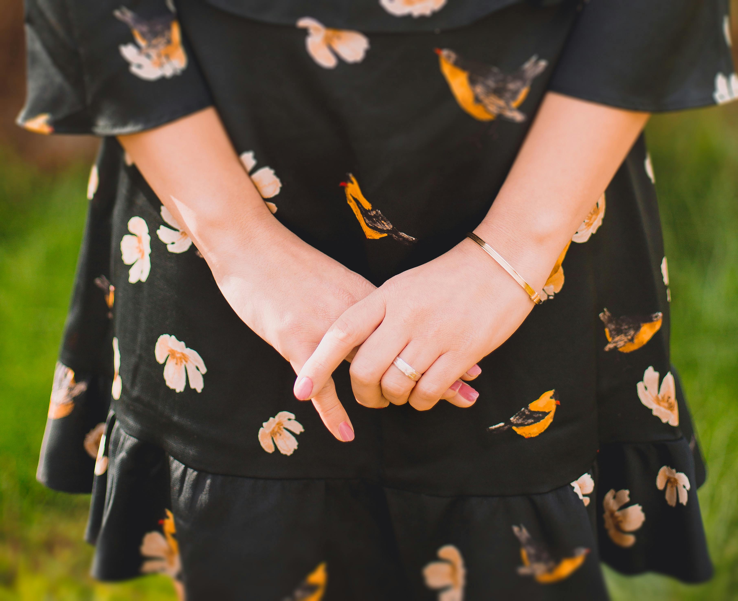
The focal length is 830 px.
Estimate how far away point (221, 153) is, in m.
0.503
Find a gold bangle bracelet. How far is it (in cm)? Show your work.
Pixel: (506, 267)
Edges: (469, 231), (541, 301)
Size in the image = √((541 − 469)² + (301 − 231)²) = 100 px
Actual size ≈ 6.0 cm
Depth = focal length × actual size / size in the image = 830 × 6.0 / 100 = 49.8 cm
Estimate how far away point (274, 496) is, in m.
0.556
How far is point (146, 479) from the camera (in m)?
0.597
